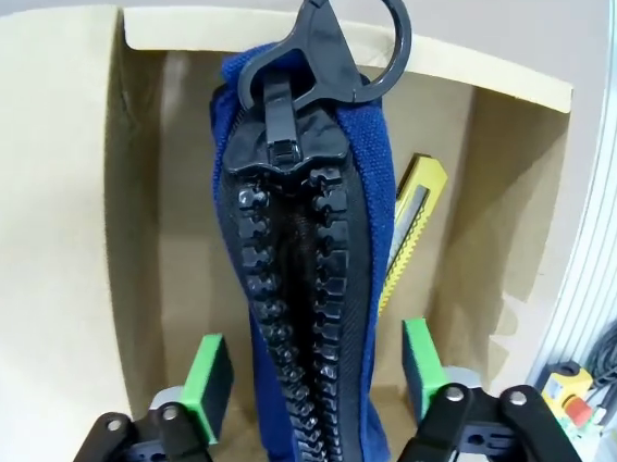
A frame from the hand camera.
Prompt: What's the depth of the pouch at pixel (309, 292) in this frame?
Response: 11.5cm

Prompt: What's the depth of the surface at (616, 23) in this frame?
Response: 33.8cm

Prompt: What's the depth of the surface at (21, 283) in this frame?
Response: 12.5cm

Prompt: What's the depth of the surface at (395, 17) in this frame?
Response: 10.8cm

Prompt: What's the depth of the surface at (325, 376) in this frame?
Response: 12.1cm

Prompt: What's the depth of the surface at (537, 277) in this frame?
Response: 16.4cm

